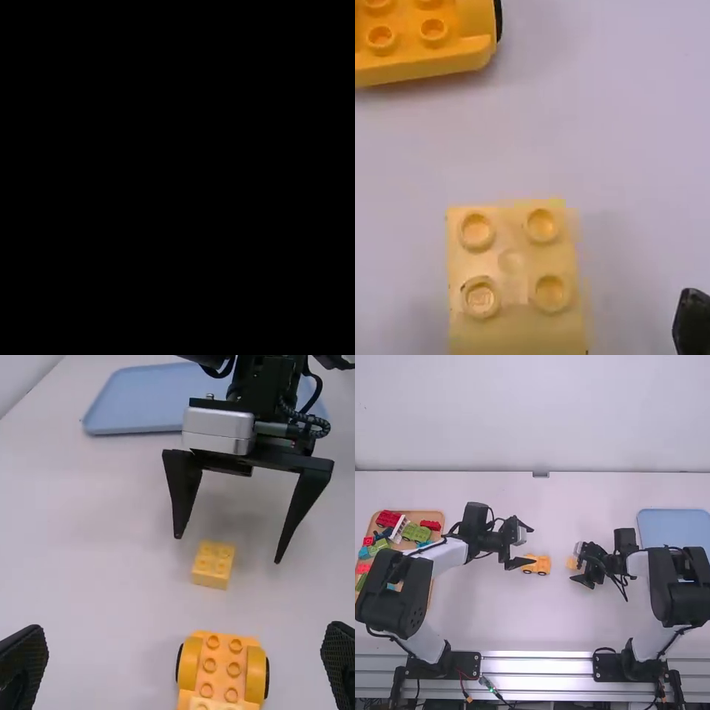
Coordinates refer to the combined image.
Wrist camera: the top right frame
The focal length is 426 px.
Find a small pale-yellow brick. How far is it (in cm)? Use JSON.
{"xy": [517, 302], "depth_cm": 9.6}
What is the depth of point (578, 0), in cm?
16.6
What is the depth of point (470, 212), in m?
0.102
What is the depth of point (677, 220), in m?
0.129
